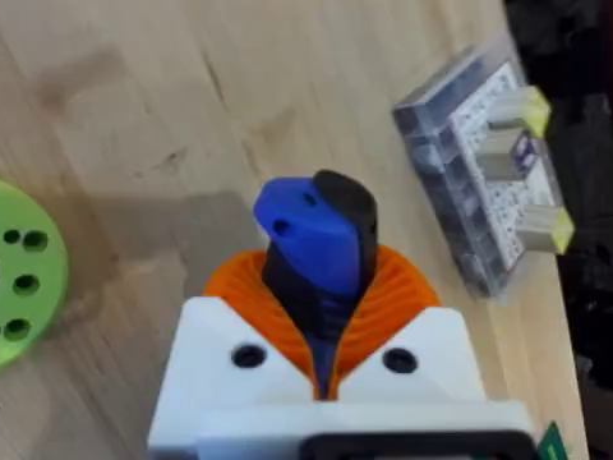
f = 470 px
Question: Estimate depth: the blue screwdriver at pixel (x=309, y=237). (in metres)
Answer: 0.159 m

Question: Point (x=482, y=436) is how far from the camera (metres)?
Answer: 0.098 m

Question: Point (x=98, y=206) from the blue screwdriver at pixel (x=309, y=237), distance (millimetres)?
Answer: 128 mm

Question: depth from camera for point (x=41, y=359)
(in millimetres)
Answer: 223 mm

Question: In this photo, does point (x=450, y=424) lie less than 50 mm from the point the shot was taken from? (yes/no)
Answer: no

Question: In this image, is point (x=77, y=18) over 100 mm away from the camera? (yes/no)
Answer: yes

